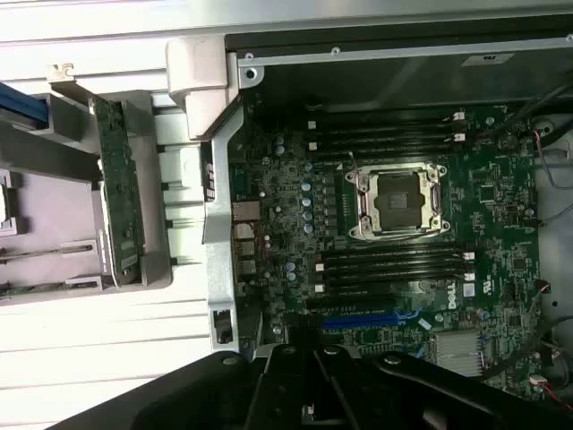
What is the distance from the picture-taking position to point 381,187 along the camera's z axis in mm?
355

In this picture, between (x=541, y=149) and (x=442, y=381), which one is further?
(x=541, y=149)

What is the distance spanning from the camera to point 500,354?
1.192ft

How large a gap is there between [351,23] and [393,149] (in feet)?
0.45

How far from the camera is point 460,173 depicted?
359 mm

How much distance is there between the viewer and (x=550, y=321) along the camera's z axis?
364 mm

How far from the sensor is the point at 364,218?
1.167 ft

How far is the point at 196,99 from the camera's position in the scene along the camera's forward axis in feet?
0.68

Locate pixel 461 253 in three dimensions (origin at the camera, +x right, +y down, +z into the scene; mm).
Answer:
(178, 34, 354)

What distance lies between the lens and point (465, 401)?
0.268 ft

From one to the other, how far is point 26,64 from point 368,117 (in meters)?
0.36

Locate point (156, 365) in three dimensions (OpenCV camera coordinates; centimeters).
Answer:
(-13.7, 15.5, 37.1)

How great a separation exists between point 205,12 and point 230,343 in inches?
13.10

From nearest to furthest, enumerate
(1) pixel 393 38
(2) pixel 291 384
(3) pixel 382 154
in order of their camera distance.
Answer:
1. (2) pixel 291 384
2. (1) pixel 393 38
3. (3) pixel 382 154

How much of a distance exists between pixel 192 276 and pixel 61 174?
0.15 metres

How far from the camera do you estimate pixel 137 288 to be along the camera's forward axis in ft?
1.15

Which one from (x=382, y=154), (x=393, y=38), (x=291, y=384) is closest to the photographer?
(x=291, y=384)

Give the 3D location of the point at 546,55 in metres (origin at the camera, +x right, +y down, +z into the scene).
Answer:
(0.182, -0.115, 0.243)

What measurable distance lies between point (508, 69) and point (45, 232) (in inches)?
17.56

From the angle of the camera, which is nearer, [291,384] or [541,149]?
[291,384]

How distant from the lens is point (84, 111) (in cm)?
35.7

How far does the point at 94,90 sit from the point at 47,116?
64 mm

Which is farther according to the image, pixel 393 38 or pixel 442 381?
pixel 393 38
